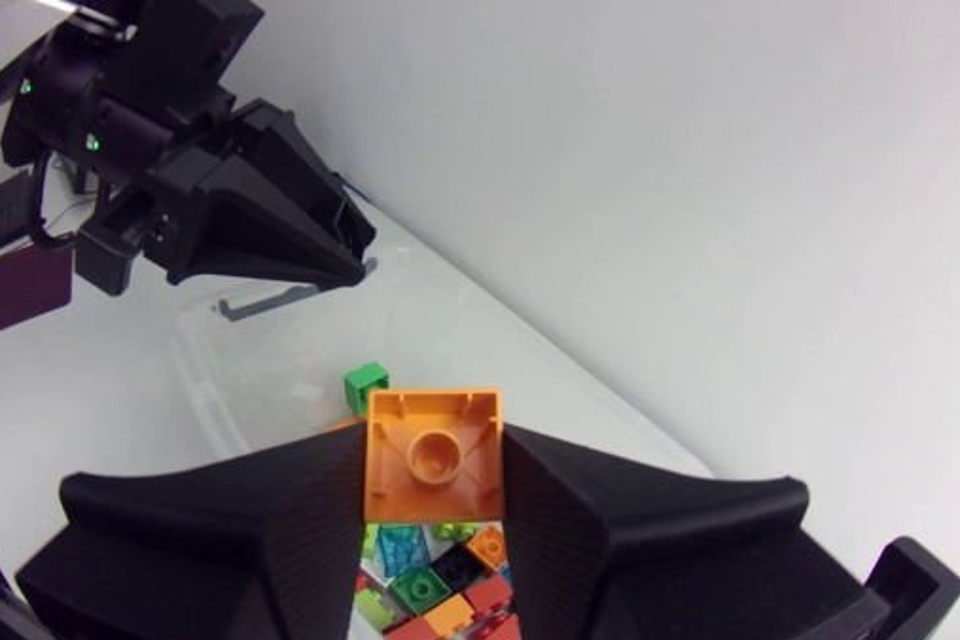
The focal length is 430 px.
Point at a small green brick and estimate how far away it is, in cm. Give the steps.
Location: (368, 377)
Edge pixels: (348, 403), (378, 366)
Size in pixels = sqrt((378 - 348)**2 + (403 - 366)**2) = 48 px
Actual size ~ 3.8 cm
Distance from the camera = focal length * actual size / size in pixels = 430 * 3.8 / 48 = 34.0 cm
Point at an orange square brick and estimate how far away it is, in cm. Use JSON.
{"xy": [434, 428], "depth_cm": 9.6}
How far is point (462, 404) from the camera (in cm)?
10.2
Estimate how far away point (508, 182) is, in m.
0.55
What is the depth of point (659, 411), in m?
0.47
